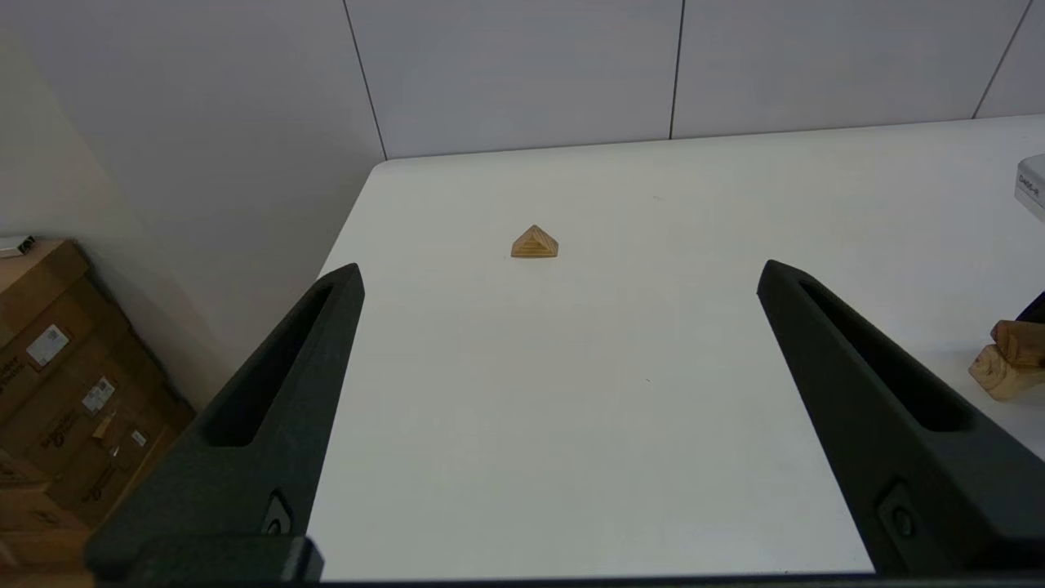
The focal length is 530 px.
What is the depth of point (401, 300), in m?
0.502
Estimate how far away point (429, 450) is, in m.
0.373
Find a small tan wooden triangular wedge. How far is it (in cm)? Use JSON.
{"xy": [535, 243], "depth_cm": 53.5}
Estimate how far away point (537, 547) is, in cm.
31.7
